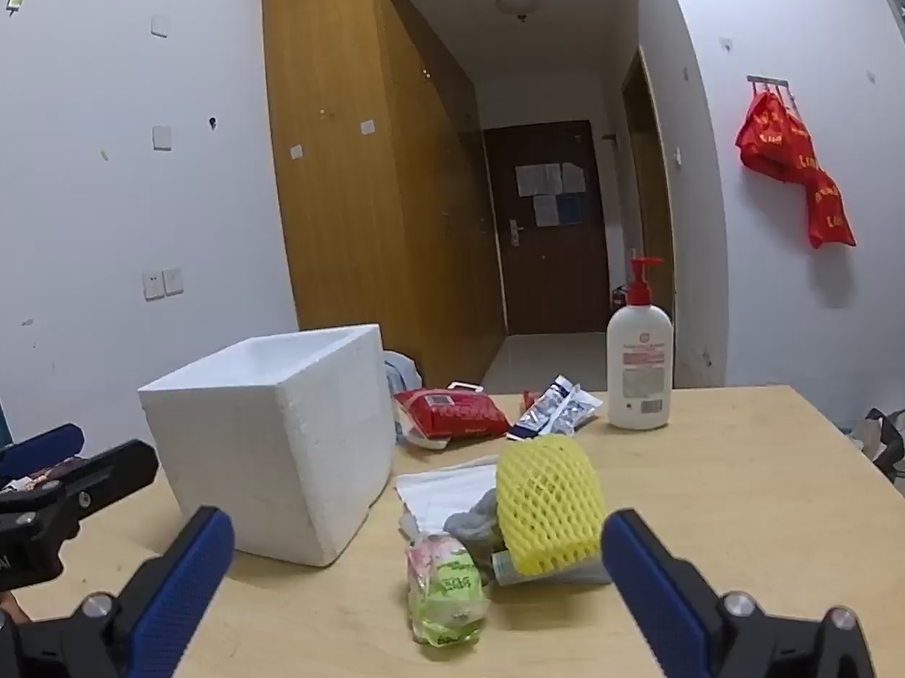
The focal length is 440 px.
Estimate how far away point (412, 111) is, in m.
1.86
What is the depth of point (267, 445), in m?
0.30
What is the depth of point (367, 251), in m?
1.81
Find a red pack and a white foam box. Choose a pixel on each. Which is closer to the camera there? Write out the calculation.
Red pack: pixel (441, 415), depth: about 49.5 cm
White foam box: pixel (277, 431), depth: about 29.5 cm
Compare the depths: 29.5 < 49.5
Closer: white foam box
